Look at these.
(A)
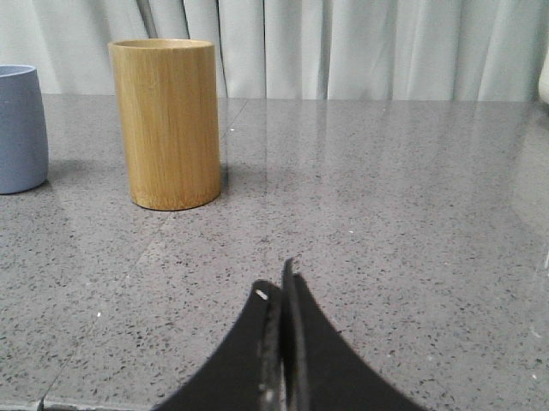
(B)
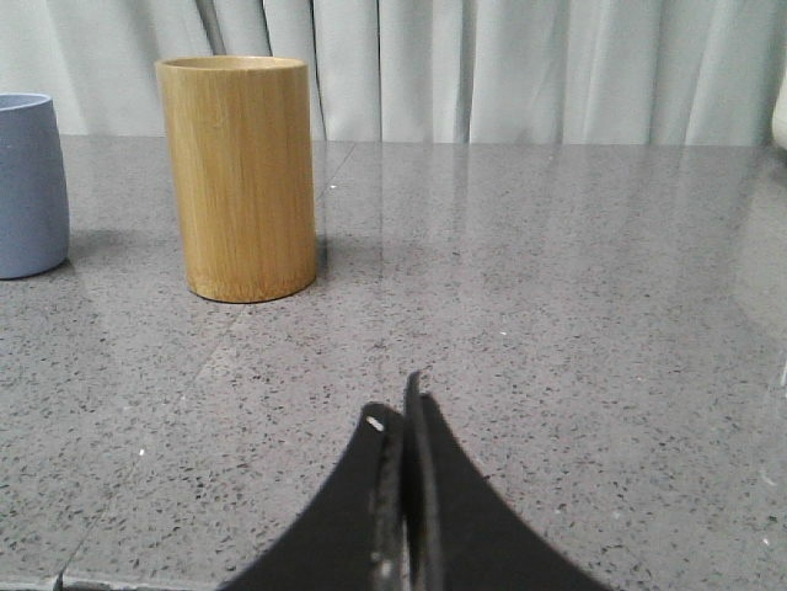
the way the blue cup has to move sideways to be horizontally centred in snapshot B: right.
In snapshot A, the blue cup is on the left.
